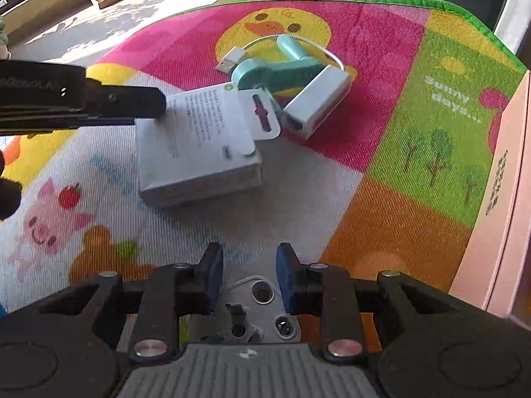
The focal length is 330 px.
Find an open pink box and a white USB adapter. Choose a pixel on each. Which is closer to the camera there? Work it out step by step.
Open pink box: at (517, 193), depth: about 12.3 cm
White USB adapter: at (314, 105), depth: about 19.8 cm
Comparison: 12.3 < 19.8
Answer: open pink box
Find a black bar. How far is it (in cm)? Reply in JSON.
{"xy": [120, 105], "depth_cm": 15.0}
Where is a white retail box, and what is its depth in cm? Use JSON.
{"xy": [199, 144], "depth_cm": 17.7}
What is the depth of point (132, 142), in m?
0.215
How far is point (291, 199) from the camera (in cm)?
19.0
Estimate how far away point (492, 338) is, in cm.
5.0
